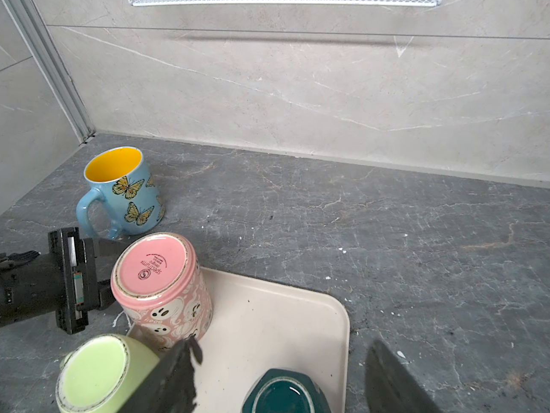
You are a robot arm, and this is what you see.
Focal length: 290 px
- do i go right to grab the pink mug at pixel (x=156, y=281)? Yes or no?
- no
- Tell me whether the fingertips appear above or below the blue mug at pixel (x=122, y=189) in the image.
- below
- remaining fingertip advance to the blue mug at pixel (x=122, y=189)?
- 31.9 cm
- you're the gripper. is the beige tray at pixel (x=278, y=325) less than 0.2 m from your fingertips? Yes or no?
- no
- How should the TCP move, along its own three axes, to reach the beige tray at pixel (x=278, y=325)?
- right by 0.3 cm, down by 22.6 cm, forward by 19.4 cm
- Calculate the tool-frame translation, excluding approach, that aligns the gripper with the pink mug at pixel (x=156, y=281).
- left by 12.1 cm, down by 12.3 cm
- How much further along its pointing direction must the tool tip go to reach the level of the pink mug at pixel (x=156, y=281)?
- 16.1 cm
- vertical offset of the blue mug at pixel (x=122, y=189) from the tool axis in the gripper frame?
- down by 10.4 cm
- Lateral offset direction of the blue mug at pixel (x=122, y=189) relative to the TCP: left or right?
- left
